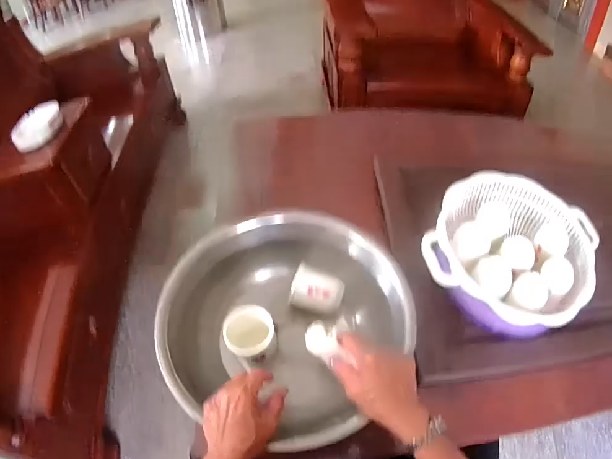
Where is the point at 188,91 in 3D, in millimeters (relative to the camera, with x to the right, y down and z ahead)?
(-696, -841, 2116)

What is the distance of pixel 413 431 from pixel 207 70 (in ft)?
8.047

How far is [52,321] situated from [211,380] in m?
0.589

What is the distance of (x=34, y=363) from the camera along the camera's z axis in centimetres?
70.6

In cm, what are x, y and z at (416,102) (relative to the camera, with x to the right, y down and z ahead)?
(41.4, -49.6, 137.0)

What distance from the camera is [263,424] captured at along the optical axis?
369 millimetres

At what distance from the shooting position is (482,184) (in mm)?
574

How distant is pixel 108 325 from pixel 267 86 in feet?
5.288

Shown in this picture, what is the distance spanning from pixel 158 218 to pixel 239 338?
1.143 meters

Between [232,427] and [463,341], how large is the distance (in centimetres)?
36.1

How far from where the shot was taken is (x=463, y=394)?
1.614 ft

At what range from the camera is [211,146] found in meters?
1.714

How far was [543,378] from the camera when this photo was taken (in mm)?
489

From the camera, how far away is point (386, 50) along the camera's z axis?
1271 mm

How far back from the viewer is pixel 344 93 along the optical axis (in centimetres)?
133.8

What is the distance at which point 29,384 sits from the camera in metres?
0.670

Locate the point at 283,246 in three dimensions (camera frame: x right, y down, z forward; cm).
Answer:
(-3.4, 2.5, 58.0)
